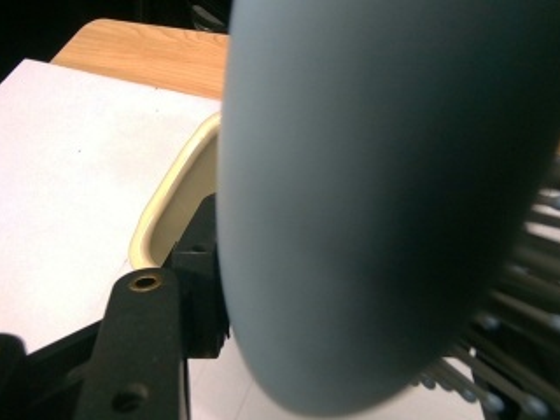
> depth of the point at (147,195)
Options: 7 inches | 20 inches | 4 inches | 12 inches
12 inches
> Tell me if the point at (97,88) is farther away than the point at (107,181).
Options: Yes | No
Yes
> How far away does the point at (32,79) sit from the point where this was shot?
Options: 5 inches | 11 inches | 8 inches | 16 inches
16 inches
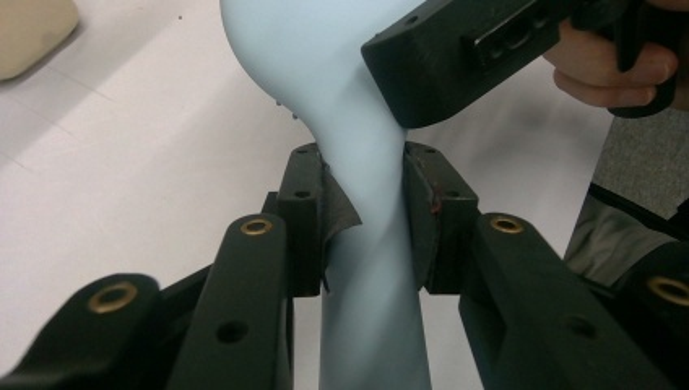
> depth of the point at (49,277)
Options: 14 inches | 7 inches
7 inches
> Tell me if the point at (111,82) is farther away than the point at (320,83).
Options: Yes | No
Yes
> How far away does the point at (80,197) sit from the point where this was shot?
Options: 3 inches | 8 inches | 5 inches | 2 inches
8 inches
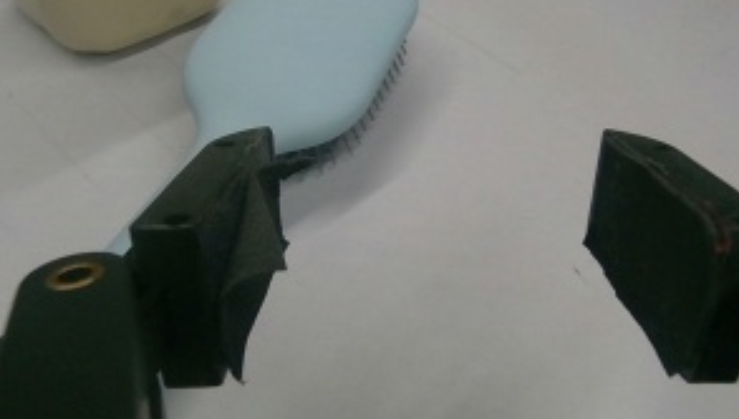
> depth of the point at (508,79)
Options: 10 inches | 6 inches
10 inches
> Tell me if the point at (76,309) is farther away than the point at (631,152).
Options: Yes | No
No
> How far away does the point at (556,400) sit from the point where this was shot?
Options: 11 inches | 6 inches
6 inches
